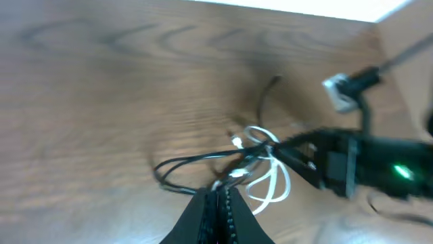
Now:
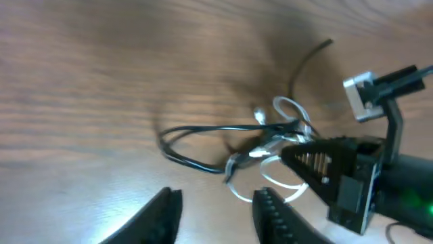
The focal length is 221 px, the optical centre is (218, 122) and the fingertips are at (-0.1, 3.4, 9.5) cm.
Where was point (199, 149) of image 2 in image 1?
[189, 177]
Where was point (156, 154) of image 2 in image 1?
[154, 186]
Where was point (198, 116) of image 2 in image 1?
[185, 149]
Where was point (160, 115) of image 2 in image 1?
[152, 153]
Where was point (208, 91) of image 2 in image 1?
[191, 127]
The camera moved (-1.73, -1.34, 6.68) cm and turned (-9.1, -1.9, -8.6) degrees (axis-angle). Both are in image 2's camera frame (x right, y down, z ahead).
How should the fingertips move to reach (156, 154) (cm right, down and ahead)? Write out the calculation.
In image 1: (154, 186)
Lens distortion: small
Corrected for the turn = (154, 186) rotated by (9.1, 1.9, 8.6) degrees = (158, 140)
Shift in y = 140 − 154 = -14 px
Pixels from centre = 140 − 122 = 18 px
Depth = (focal length × move down − pixels from centre × move ahead) / shift = (221 × (-1.34) − 18 × 6.68) / (-14) = (-296.14 − 120.24) / (-14) = -416.38 / (-14) = 29.7 cm
Right of the camera = (x − centre x) × depth / focal length = (156 − 218) × 29.7 / 221 = -8.3 cm
Down from the camera = (y − centre y) × depth / focal length = (154 − 122) × 29.7 / 221 = 4.3 cm
Offset = (right, down, depth) − fingertips = (-8.3, 4.3, 29.7) − (-0.1, 3.4, 9.5) = (-8.2, 0.9, 20.2) cm
Between the fingers? no
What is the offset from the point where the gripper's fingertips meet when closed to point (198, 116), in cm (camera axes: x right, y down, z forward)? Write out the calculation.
In image 1: (185, 149)
Lens distortion: small
Corrected for the turn = (185, 149) rotated by (9.1, 1.9, 8.6) degrees = (192, 109)
Shift in y = 109 − 116 = -7 px, too small to triangulate
Depth by eye ≈ 31.9 cm
Right of the camera = (x − centre x) × depth / focal length = (198 − 218) × 31.9 / 221 = -2.9 cm
Down from the camera = (y − centre y) × depth / focal length = (116 − 122) × 31.9 / 221 = -0.9 cm
Offset = (right, down, depth) − fingertips = (-2.9, -0.9, 31.9) − (-0.1, 3.4, 9.5) = (-2.8, -4.3, 22.4) cm
Between the fingers? no
